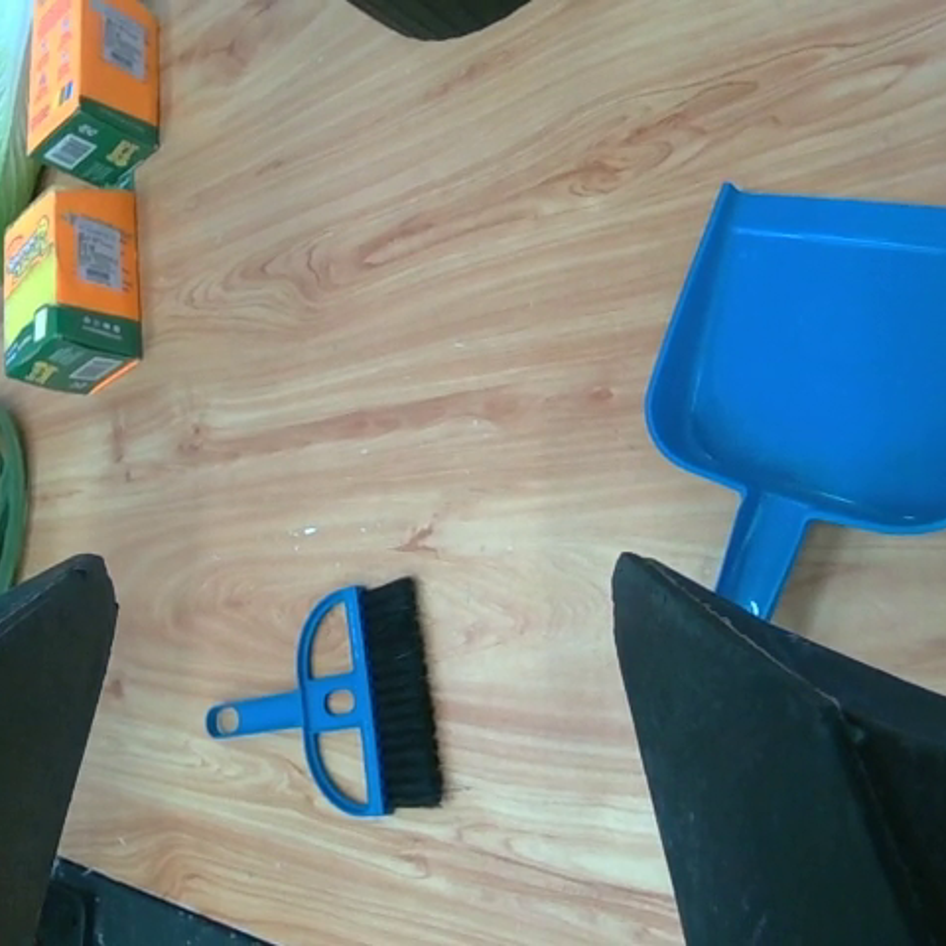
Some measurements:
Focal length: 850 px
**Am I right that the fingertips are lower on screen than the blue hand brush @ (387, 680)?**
No

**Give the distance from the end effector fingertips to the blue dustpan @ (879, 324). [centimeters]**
~23.5 cm

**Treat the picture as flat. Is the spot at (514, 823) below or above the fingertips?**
Below

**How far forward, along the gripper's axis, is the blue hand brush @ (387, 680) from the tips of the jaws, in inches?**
~3.8 in

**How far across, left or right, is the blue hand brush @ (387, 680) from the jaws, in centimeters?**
Right by 1.6 cm

